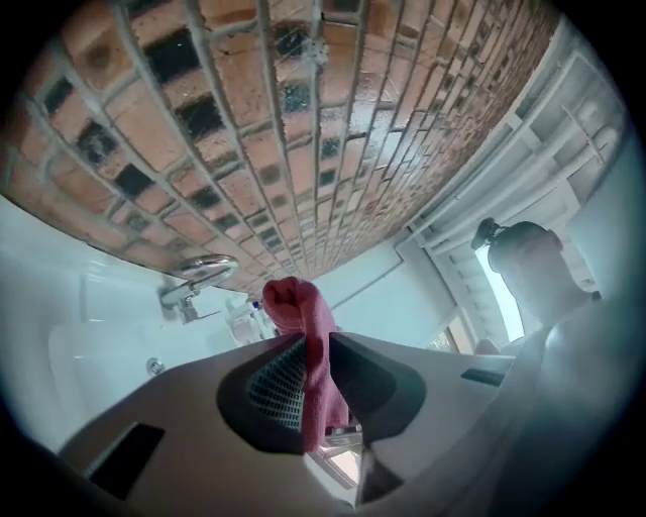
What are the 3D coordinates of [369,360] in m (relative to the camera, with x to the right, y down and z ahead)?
(0.026, 0.053, 0.065)

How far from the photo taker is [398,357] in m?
0.06

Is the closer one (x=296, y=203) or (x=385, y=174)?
(x=296, y=203)

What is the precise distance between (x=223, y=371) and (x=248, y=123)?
0.25 metres

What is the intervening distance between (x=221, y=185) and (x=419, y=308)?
2.16 metres

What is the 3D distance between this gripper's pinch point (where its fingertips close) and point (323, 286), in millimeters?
1598

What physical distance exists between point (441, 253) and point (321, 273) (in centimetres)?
167.0

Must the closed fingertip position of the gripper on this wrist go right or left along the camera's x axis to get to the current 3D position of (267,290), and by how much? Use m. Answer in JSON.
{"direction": "left", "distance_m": 0.052}

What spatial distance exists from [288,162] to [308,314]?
0.822 ft

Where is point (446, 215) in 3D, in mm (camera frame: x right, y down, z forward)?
(1567, -482, 1499)

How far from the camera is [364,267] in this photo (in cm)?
176.9

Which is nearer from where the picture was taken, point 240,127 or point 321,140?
point 240,127

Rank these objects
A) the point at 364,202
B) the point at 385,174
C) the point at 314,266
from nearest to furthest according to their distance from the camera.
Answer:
1. the point at 385,174
2. the point at 364,202
3. the point at 314,266

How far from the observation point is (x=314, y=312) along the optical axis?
4.57 inches

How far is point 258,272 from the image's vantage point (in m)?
0.64

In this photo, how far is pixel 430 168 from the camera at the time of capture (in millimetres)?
538

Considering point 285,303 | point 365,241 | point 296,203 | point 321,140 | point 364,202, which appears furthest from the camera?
point 365,241

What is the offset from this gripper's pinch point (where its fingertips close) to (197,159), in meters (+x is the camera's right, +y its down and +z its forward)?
(-0.170, -0.183, 0.042)

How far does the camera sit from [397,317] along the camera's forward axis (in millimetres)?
1596

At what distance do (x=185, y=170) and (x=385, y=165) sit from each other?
0.46 meters

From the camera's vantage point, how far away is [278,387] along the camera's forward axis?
72mm

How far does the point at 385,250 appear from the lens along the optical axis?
184.4 centimetres

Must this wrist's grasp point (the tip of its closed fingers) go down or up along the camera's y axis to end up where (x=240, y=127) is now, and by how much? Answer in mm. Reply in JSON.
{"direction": "up", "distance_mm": 219}

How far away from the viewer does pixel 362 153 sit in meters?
0.30

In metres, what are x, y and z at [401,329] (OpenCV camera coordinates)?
(0.977, 0.877, 1.552)

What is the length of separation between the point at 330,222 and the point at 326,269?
0.92 m

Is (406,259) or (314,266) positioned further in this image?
(406,259)
